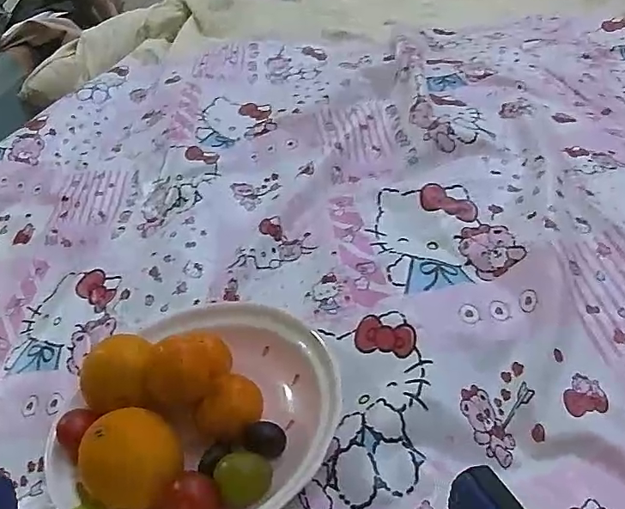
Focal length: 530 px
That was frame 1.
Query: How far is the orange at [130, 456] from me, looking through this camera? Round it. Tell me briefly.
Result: The orange at [130, 456] sits about 26 centimeters away.
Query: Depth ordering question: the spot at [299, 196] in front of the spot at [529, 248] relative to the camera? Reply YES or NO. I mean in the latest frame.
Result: NO.
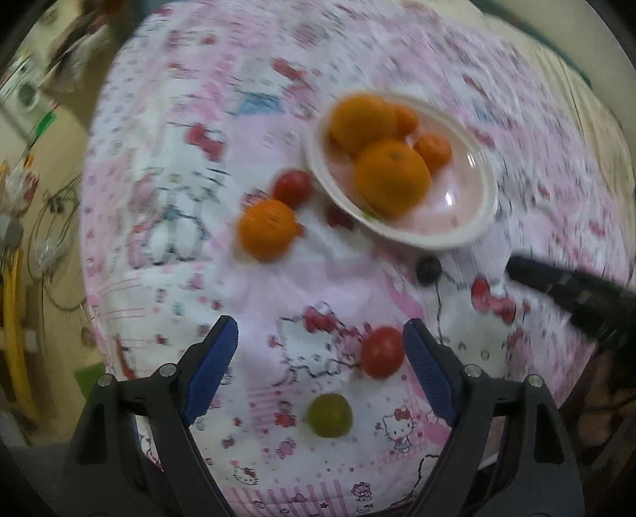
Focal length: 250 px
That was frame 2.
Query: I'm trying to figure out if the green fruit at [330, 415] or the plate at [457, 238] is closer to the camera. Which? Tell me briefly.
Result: That's the green fruit.
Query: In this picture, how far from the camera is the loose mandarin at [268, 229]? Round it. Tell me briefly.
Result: Around 16 centimeters.
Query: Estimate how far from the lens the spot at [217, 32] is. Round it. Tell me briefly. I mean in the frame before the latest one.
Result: It's about 91 centimeters away.
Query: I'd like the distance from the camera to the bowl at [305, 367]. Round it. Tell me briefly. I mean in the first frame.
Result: Around 33 centimeters.
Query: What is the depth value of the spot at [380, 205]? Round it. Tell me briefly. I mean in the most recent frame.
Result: Roughly 18 centimeters.
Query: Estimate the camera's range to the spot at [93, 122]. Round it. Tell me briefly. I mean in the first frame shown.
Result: Estimated at 70 centimeters.
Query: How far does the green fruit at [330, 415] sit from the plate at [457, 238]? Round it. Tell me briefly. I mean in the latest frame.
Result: Roughly 16 centimeters.
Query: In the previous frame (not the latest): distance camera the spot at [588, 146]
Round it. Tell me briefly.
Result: 47 centimeters from the camera.
